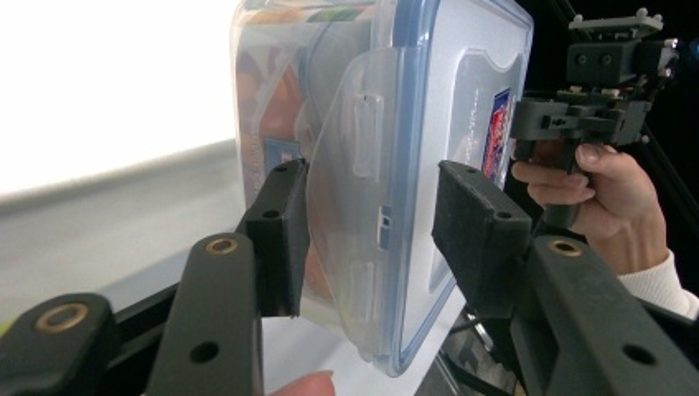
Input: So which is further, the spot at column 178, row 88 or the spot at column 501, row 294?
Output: the spot at column 178, row 88
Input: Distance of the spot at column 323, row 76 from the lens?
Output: about 12 cm
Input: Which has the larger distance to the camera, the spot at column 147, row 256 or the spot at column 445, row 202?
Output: the spot at column 147, row 256
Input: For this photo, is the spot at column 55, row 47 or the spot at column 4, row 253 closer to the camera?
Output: the spot at column 4, row 253
